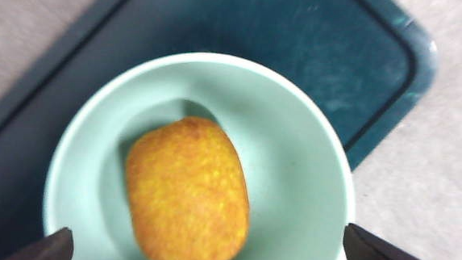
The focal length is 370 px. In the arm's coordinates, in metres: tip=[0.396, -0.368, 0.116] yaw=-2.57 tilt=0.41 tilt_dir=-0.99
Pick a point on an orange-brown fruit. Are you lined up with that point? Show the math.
Orange-brown fruit: pixel (186, 189)
Where the gripper would land: (212, 218)
Offset right in the image ≈ -0.012 m
Offset up in the image ≈ 0.013 m
Image right, in the arm's axes = (cos(yaw), sin(yaw)) = (cos(-2.57), sin(-2.57)) = (-0.841, -0.541)
Image up, in the arm's axes = (-sin(yaw), cos(yaw)) = (0.541, -0.841)
Move = offset right × image right + offset up × image up = -0.012 × (-0.841, -0.541) + 0.013 × (0.541, -0.841) = (0.017, -0.004) m
Goal = tip + move = (0.396, -0.368) + (0.017, -0.004) = (0.413, -0.372) m
Distance to move = √(0.017² + (-0.004)²) = 0.017 m
Lined up (within 0.02 m)? 0.017 < 0.02, so yes
